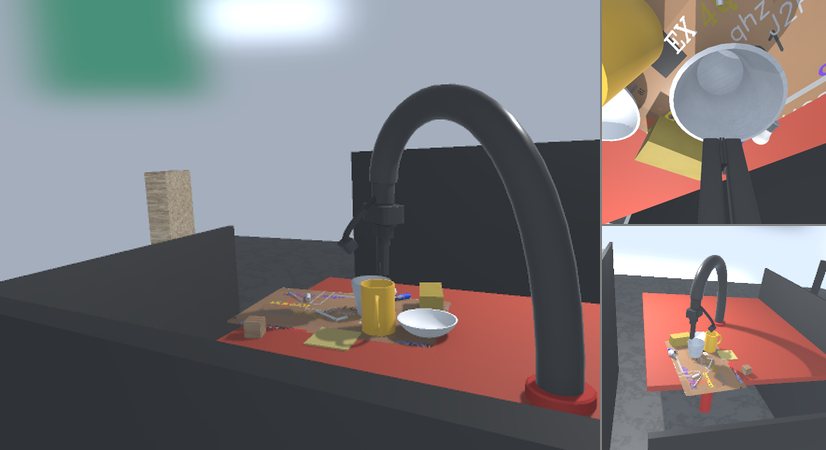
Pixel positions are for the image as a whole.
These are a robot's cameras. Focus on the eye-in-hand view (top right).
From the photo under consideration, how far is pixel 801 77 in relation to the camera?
0.169 metres

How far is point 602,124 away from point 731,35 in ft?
0.708

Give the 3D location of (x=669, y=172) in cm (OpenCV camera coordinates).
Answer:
(-10.7, 14.6, 29.9)

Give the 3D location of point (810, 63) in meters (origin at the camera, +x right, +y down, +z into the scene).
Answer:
(0.120, -0.060, 0.159)

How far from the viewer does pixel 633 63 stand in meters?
0.081

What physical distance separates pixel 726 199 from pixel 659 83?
53.5 centimetres

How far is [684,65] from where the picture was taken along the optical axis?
0.260ft

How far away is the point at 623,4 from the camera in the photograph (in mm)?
78

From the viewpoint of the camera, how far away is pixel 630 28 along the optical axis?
0.251 ft

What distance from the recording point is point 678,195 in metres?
0.379

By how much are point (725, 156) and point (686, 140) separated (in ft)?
0.389

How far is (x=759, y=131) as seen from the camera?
0.119m

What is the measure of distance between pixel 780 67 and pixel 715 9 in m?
0.091

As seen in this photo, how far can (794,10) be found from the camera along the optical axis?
12.7 centimetres

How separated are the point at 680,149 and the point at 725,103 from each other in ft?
0.295

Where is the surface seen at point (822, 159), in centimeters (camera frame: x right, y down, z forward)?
(35.0, 15.6, 41.6)

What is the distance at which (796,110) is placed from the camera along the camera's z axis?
0.203 m

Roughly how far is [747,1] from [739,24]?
0.74 inches
